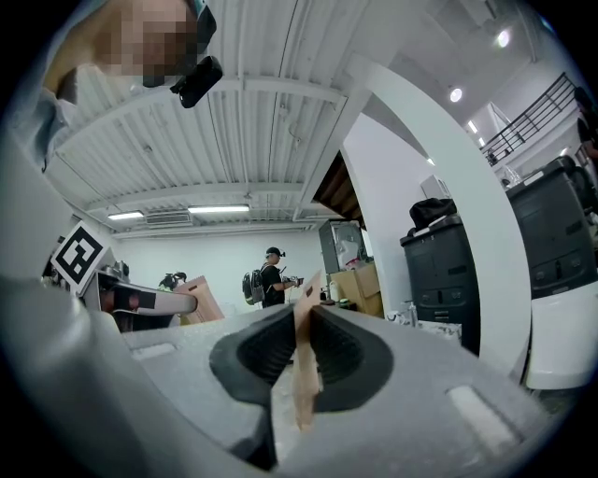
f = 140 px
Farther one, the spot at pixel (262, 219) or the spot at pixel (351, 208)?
spot at pixel (262, 219)
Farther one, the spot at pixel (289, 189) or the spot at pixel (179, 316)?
spot at pixel (289, 189)
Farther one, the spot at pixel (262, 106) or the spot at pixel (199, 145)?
spot at pixel (199, 145)
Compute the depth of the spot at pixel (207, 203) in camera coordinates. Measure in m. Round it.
2.7
